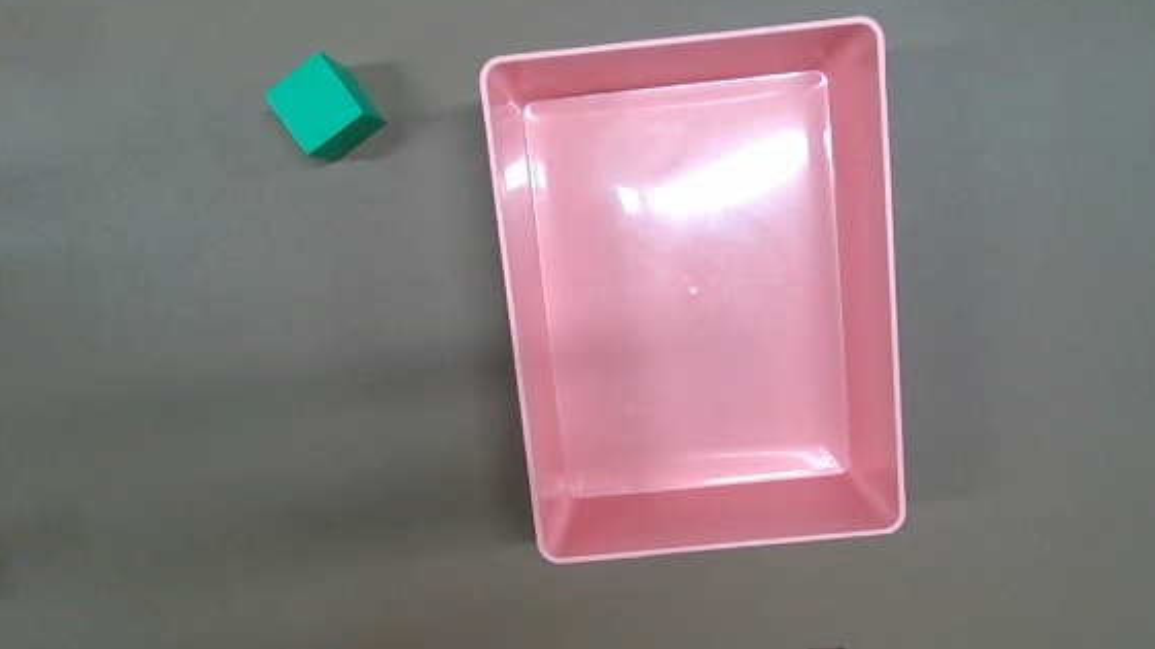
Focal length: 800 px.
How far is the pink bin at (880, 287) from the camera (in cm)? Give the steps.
Actual span ~ 32.7 cm
Edge pixels: (679, 39), (732, 547)
Span in pixels = sqrt((732 - 679)**2 + (547 - 39)**2) = 511 px
Distance = focal length * actual span / span in pixels = 800 * 32.7 / 511 = 51.2 cm
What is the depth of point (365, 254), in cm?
59.1
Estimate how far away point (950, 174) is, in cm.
57.2
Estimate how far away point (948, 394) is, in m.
0.600
